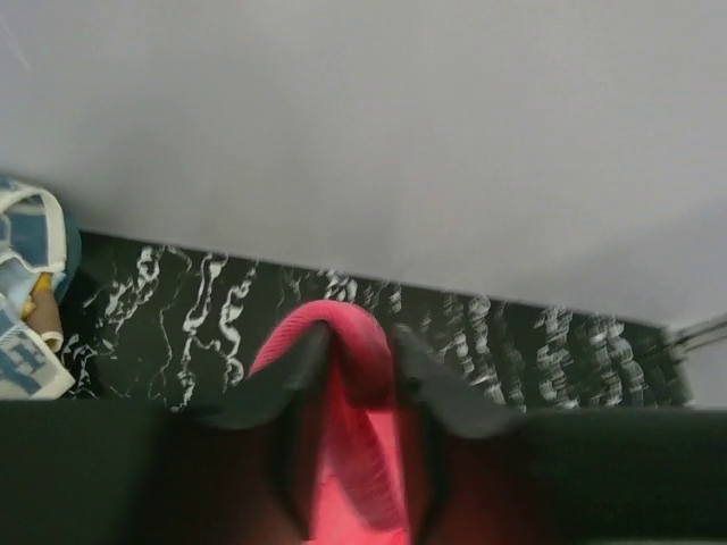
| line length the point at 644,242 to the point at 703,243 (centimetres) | 7 |
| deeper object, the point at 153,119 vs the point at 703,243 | point at 703,243 |
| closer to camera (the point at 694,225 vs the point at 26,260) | point at 26,260 |
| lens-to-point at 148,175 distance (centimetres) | 43 |
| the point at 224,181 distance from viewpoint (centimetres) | 44 |
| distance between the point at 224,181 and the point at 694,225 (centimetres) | 52 |
